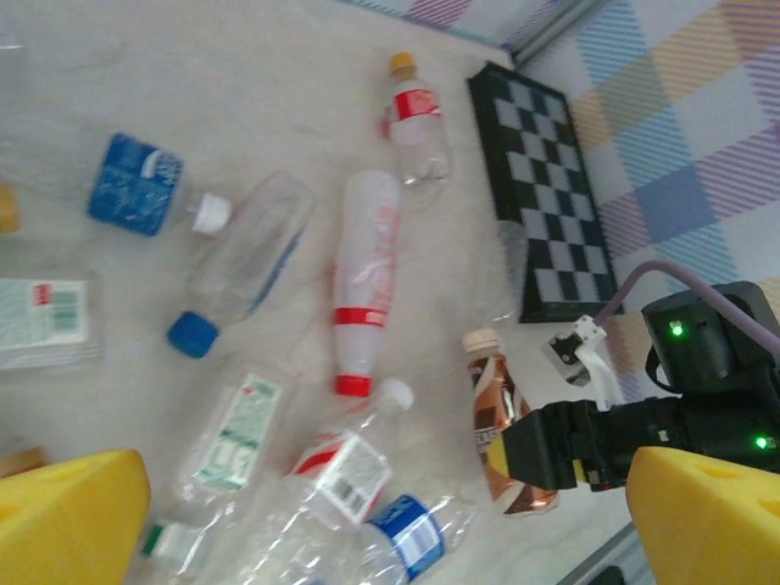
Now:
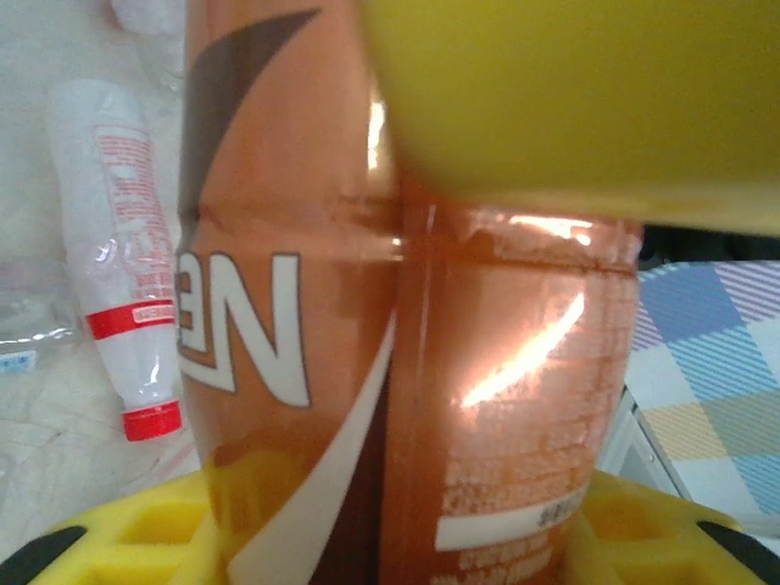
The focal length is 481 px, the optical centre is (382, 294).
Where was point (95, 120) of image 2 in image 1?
[378, 195]
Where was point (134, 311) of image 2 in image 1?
[367, 313]
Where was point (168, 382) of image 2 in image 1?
[370, 364]
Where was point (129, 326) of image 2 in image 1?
[362, 321]
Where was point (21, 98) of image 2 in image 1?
[327, 170]
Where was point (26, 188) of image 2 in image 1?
[317, 223]
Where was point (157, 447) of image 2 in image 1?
[346, 407]
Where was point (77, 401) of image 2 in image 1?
[313, 359]
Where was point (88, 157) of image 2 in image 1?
[368, 216]
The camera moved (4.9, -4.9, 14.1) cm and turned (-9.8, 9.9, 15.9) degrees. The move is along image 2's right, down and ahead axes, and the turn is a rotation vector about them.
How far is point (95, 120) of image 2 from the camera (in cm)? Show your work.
In image 1: (378, 195)
Lens distortion: small
Corrected for the turn = (378, 195) rotated by (9.8, -9.9, -15.9) degrees = (251, 120)
Disparity in x = 251 - 95 = 156 px
Pixels from centre = 251 - 382 = -131 px
Depth = (focal length * move right - pixels from centre * move ahead) / disparity = (481 * 4.9 - (-131) * 14.1) / 156 = (2356.9 - (-1847.1)) / 156 = 4204 / 156 = 26.9 cm
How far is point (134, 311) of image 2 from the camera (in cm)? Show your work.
In image 1: (367, 313)
Lens distortion: small
Corrected for the turn = (367, 313) rotated by (9.8, -9.9, -15.9) degrees = (277, 246)
Disparity in x = 277 - 134 = 143 px
Pixels from centre = 277 - 382 = -105 px
Depth = (focal length * move right - pixels from centre * move ahead) / disparity = (481 * 4.9 - (-105) * 14.1) / 143 = (2356.9 - (-1480.5)) / 143 = 3837.4 / 143 = 26.8 cm
